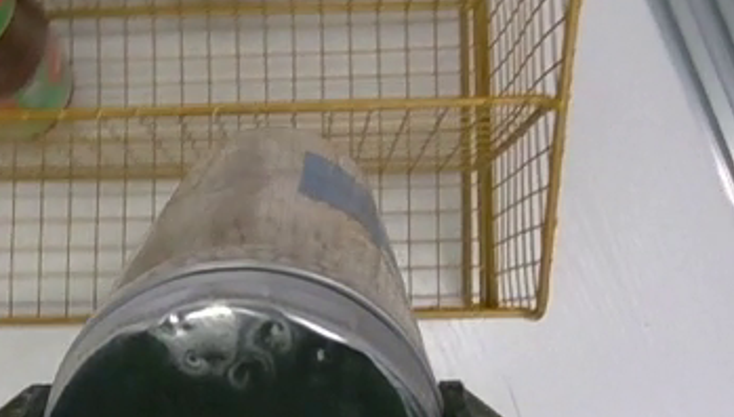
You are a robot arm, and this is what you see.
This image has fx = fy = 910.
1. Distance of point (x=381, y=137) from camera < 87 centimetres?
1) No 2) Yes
2)
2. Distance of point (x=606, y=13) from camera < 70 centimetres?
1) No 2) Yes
2)
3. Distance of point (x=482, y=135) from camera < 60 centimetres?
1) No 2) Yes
2)
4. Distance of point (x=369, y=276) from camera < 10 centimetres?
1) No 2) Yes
1)
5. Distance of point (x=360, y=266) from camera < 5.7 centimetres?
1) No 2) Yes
1)
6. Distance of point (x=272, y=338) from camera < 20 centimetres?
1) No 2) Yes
2)
